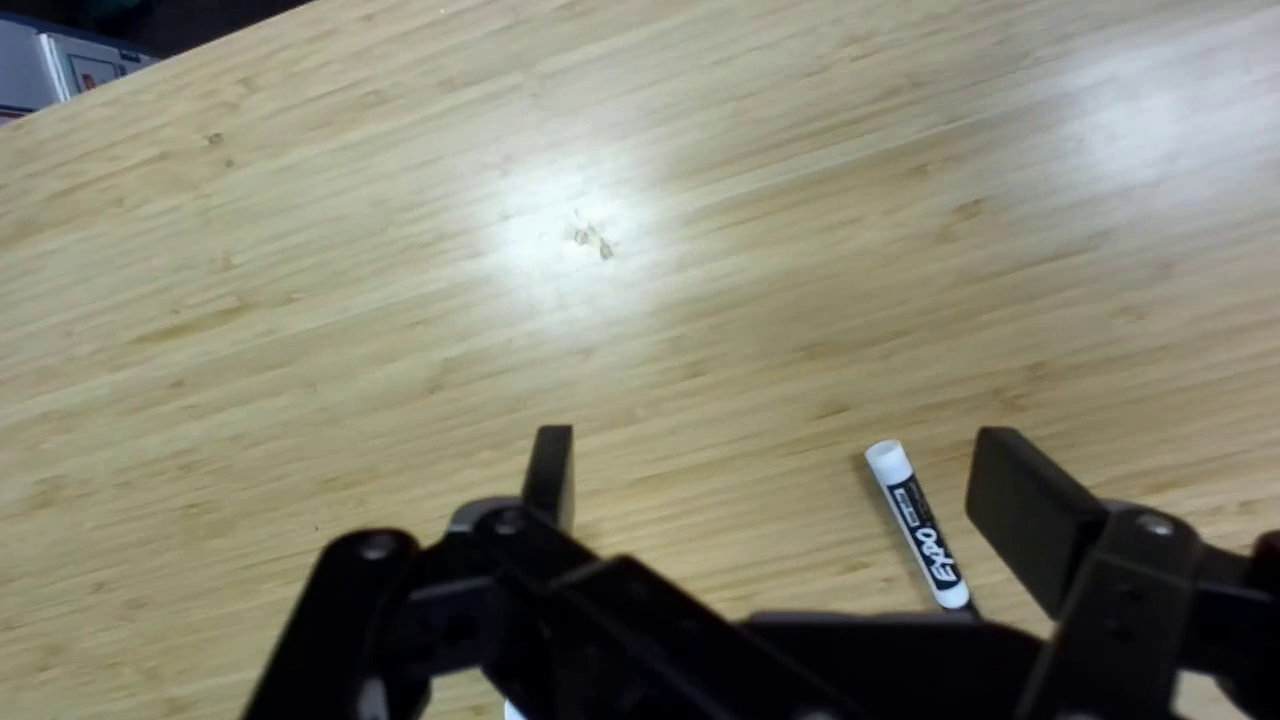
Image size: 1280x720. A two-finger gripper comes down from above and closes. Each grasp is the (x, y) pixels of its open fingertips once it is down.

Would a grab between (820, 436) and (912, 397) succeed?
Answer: No

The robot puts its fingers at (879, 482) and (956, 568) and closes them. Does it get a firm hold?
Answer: No

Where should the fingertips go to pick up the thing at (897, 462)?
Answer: [[881, 536], [950, 506]]

